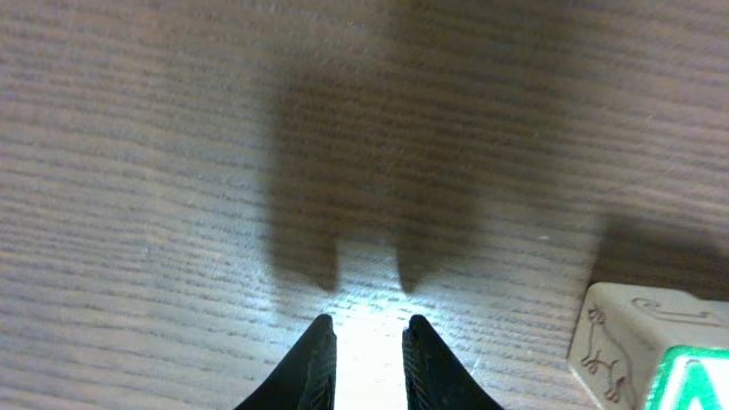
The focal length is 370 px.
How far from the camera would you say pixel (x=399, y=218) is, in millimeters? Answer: ~103mm.
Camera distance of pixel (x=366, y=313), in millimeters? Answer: ~110mm.
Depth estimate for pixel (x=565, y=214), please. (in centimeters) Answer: ~10.2cm.
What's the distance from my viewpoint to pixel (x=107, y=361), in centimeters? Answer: ~11.7cm.
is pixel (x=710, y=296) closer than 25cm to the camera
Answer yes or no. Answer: Yes.
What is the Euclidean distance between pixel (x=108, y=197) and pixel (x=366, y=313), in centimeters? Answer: ~8.1cm.
